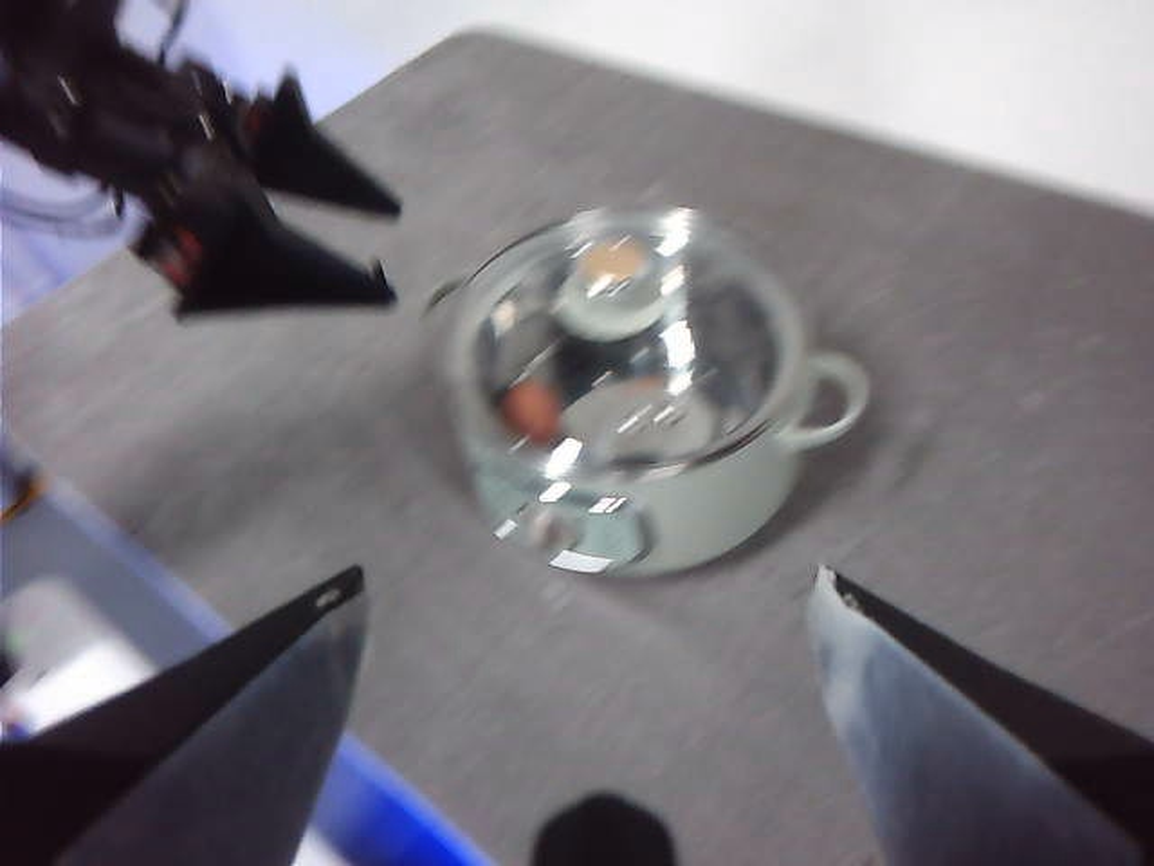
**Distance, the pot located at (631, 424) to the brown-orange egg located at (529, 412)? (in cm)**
Looks like 7.9 cm.

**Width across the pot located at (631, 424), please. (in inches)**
Probably around 9.4 in.

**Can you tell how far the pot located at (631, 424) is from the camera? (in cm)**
Around 62.1 cm.

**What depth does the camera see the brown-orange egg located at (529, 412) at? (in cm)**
The depth is 61.0 cm.

